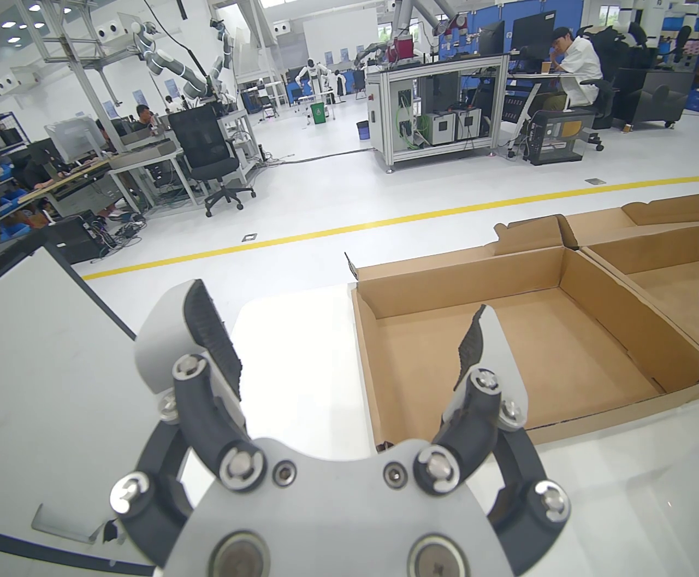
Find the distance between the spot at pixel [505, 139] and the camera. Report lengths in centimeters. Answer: 292cm.
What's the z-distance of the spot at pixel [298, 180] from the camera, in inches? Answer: 129in.
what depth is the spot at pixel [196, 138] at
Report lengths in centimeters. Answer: 274cm.
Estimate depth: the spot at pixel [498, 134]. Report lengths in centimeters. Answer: 278cm.
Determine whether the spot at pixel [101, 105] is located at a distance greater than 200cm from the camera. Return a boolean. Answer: True
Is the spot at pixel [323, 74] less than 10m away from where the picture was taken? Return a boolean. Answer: True
